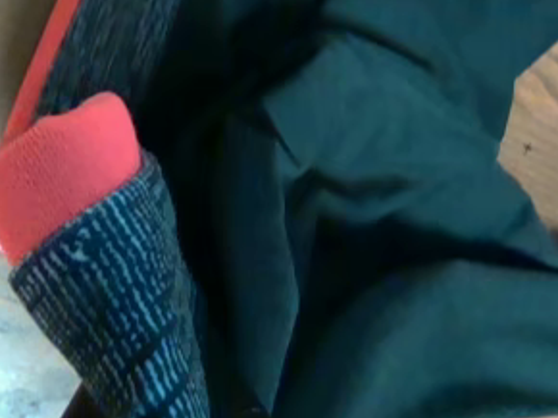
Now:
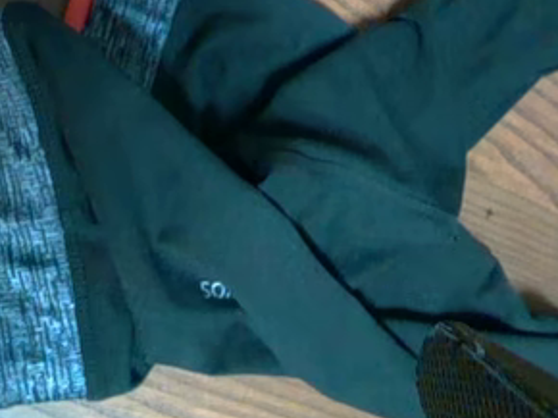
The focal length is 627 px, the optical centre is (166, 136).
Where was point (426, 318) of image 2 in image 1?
[458, 250]
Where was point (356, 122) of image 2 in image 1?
[400, 42]
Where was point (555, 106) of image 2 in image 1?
out of view
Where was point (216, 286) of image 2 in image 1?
moved
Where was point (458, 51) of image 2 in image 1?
out of view
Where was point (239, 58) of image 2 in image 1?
out of view
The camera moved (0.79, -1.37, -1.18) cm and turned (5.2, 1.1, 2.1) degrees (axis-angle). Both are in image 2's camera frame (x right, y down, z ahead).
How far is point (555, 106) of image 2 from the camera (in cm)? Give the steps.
In image 1: out of view, so can't triangulate
Depth ≈ 37.3 cm
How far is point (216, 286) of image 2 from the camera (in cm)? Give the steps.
In image 1: it moved, so can't triangulate
Depth ≈ 24.3 cm
